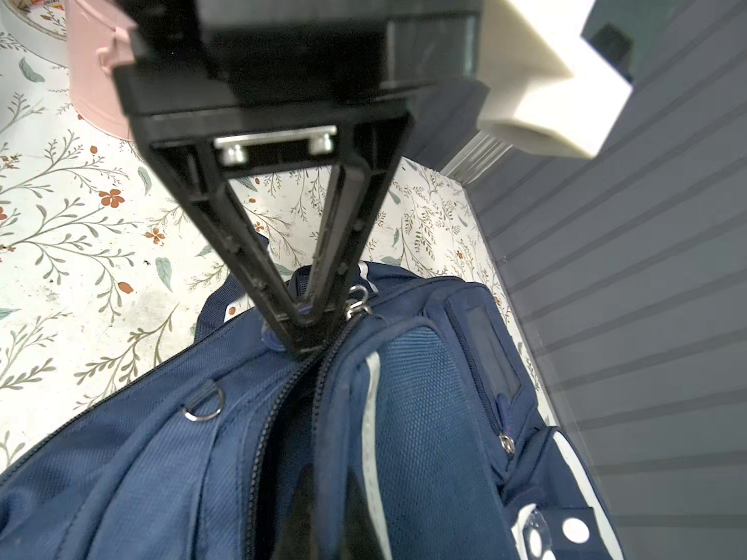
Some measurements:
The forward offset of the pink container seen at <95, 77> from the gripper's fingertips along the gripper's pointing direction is 26.6 cm.
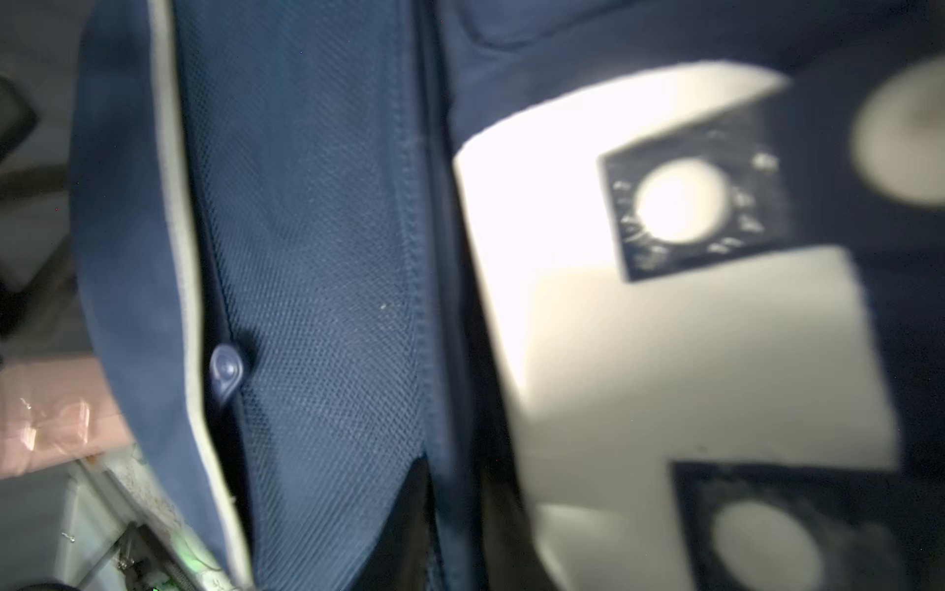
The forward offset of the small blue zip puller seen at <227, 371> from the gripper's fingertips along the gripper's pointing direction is 2.6 cm.
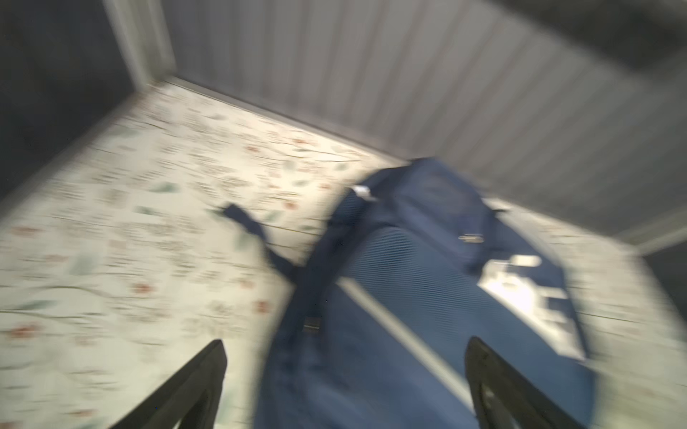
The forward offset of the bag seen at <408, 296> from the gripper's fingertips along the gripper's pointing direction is 10.6 cm.
